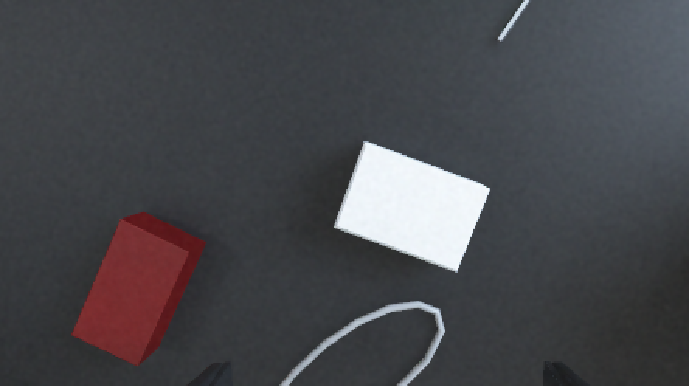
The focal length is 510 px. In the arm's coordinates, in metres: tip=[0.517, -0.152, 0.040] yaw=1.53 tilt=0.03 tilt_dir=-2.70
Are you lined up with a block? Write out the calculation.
Block: at (412, 206)
Going straight down, the gripper lands at: (388, 315)
Gap right in the picture ≈ 0.009 m
Gap up in the picture ≈ 0.049 m
Picture right, in the arm's axes = (cos(yaw), sin(yaw)) = (cos(1.53), sin(1.53)) = (0.041, 0.999)
Picture up, in the arm's axes = (-sin(yaw), cos(yaw)) = (-0.999, 0.041)
Move = gap right × picture right + gap up × picture up = 0.009 × (0.041, 0.999) + 0.049 × (-0.999, 0.041) = (-0.049, 0.011) m
New position = tip + move = (0.517, -0.152) + (-0.049, 0.011) = (0.468, -0.141) m
Length of the move = √((-0.049)² + 0.011²) = 0.050 m
Lined up (within 0.02 m)? 0.050 ≥ 0.02, so no
